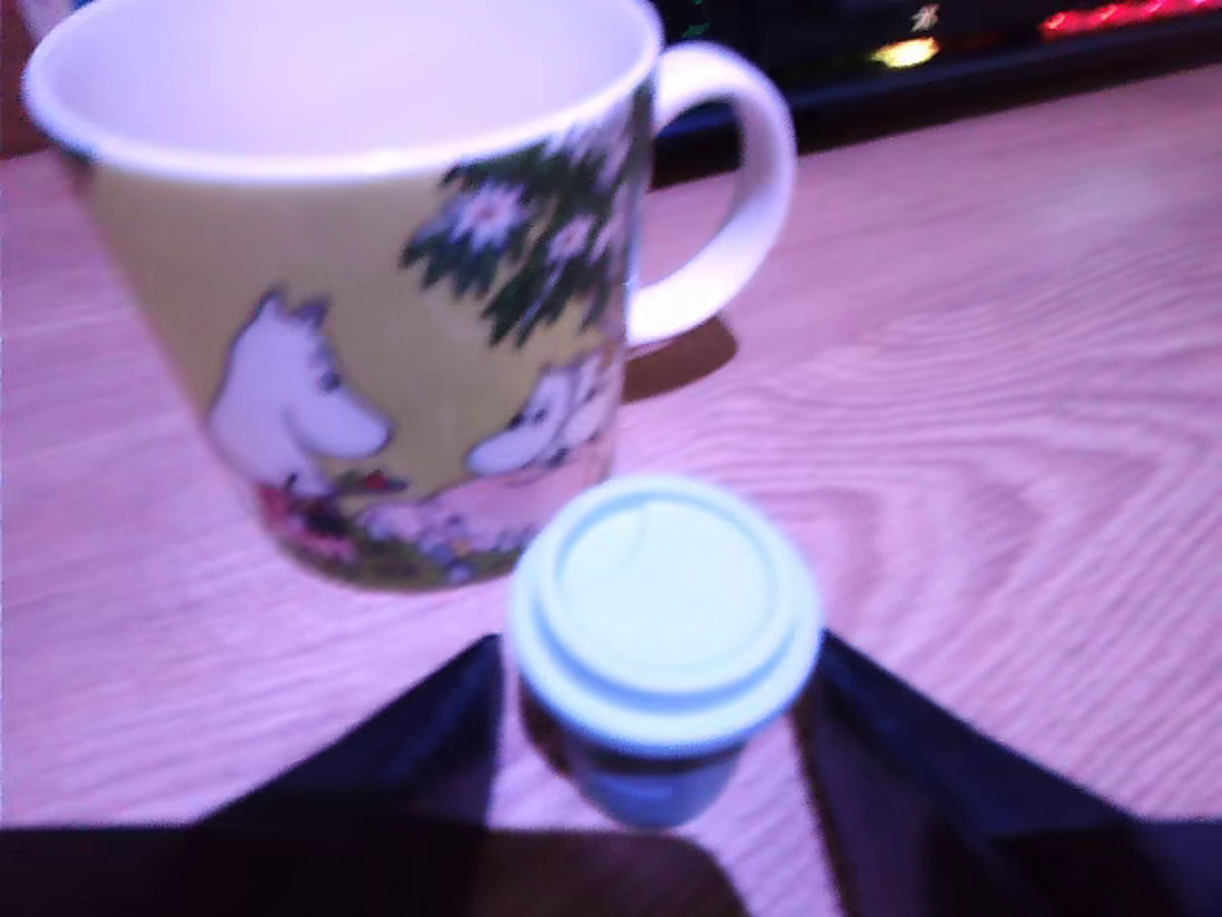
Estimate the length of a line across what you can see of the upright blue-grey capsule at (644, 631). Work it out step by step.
Actual size ≈ 3.3 cm
Opposite edges: (537, 539), (760, 730)
Size in pixels = √((760 − 537)² + (730 − 539)²) = 294 px
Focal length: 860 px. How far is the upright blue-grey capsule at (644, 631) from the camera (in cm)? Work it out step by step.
Depth = focal length × actual size / size in pixels = 860 × 3.3 / 294 = 9.7 cm
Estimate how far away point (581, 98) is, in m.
0.140
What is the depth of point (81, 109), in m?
0.108
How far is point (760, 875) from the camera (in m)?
0.115
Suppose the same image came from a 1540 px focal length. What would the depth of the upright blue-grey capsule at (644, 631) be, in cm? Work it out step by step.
Depth = focal length × actual size / size in pixels = 1540 × 3.3 / 294 = 17.3 cm
